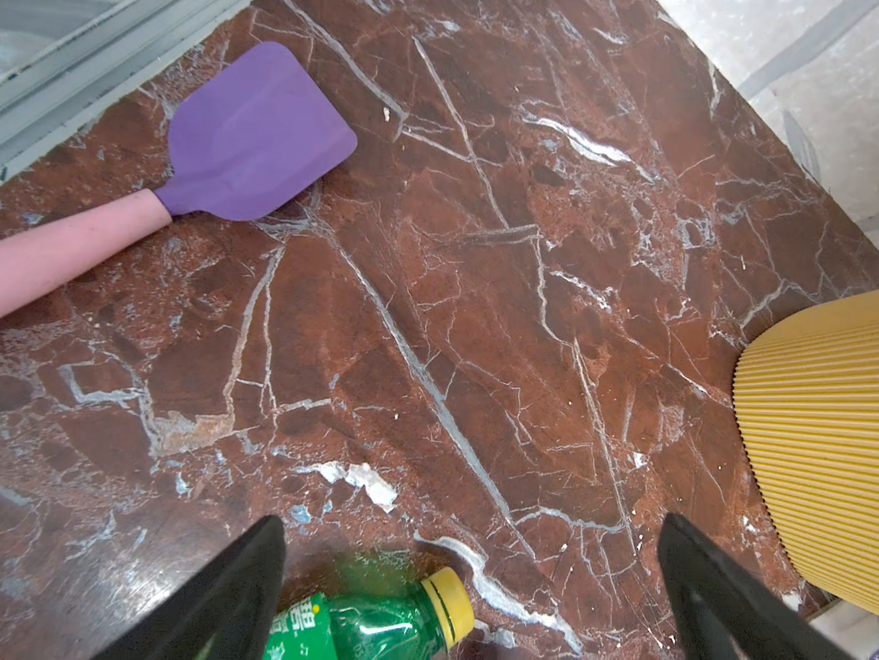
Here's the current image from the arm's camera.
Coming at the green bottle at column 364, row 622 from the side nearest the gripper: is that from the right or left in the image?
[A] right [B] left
A
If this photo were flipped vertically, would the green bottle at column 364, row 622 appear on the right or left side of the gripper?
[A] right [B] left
B
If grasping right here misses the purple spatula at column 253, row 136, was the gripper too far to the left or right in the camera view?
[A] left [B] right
B
